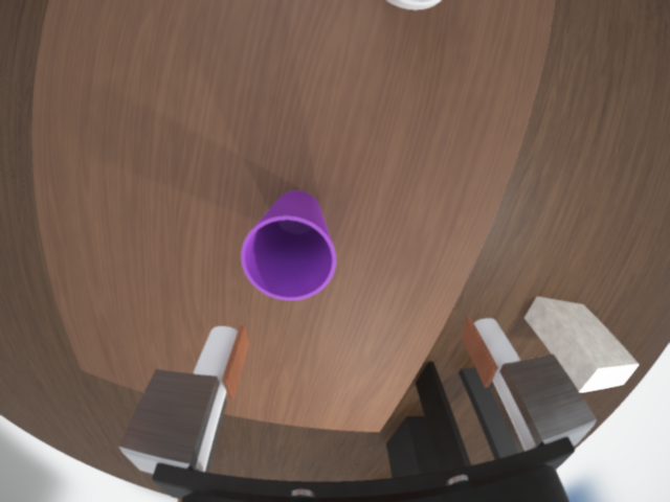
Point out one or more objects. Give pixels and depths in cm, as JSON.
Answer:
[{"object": "cup", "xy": [290, 249], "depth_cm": 32.4}]

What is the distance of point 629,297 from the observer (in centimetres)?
158.1

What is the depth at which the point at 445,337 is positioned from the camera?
61.03 inches

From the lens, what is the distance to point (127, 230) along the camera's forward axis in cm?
34.2

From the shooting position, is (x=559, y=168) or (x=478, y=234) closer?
(x=478, y=234)

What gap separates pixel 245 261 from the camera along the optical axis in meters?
0.245

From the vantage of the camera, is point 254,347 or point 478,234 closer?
point 478,234

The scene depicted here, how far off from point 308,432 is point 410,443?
28.10 inches

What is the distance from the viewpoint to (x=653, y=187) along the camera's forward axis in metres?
1.189

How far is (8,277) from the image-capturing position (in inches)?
49.68

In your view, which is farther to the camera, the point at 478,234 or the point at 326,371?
the point at 326,371

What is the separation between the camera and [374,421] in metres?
0.543

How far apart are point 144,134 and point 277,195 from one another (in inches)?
6.91

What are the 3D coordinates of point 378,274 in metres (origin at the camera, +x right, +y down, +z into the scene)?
(0.055, 0.030, 0.387)

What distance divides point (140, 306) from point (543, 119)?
1509 mm

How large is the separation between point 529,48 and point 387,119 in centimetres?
20.6

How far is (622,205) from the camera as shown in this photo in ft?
4.068

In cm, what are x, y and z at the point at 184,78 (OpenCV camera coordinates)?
(-16.0, -18.4, 26.9)
